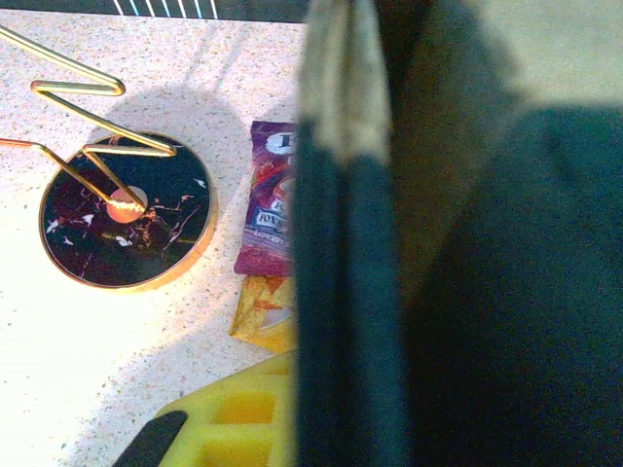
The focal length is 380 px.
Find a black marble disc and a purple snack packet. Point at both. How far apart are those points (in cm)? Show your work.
Black marble disc: pixel (102, 252), depth: about 32.4 cm
Purple snack packet: pixel (265, 250), depth: about 31.3 cm
Offset in the image plane: about 14.2 cm
Depth offset = 32.4 - 31.3 = 1.1 cm
Total distance = sqrt(offset in the image plane^2 + depth offset^2) = sqrt(14.2^2 + 1.1^2) = 14.2 cm
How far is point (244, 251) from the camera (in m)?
0.320
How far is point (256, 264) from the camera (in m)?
0.314
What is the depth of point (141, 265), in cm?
32.2
